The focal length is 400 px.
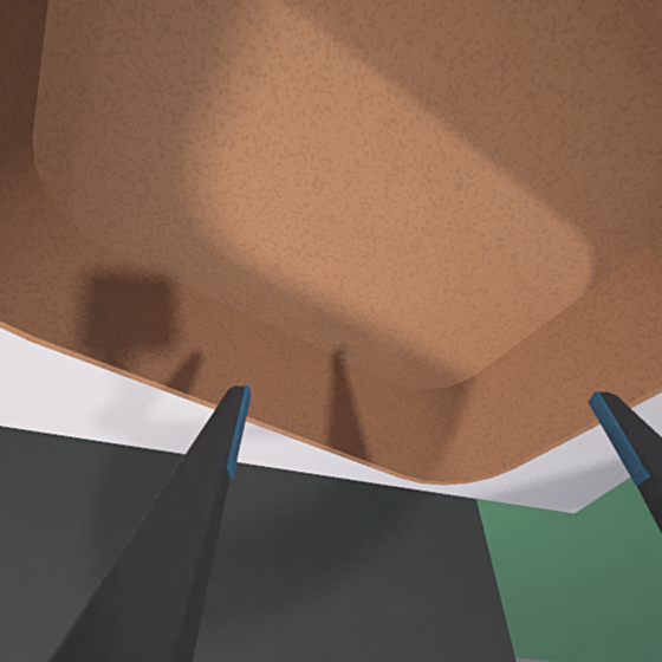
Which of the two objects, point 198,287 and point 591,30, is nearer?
point 591,30

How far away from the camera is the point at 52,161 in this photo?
20.6 cm

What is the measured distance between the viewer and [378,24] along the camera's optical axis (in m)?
0.164

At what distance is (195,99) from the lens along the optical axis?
7.26 inches

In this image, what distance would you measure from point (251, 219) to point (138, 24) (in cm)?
9.4

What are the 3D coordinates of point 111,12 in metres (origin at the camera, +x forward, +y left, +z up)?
(0.164, 0.090, 0.131)

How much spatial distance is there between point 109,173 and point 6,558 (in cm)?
51.0

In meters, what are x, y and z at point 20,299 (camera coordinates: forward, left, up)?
(0.188, 0.146, 0.015)

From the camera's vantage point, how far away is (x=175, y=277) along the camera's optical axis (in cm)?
25.2

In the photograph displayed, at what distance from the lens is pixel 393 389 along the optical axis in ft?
1.009

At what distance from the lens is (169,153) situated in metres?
0.201

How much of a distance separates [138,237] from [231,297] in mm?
64

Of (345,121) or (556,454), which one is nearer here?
(345,121)

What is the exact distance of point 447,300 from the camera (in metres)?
0.258

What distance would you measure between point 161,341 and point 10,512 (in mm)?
476

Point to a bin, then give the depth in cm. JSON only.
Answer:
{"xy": [344, 213], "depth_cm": 22.0}

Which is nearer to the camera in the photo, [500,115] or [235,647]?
[500,115]

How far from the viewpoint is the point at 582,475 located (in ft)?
1.326
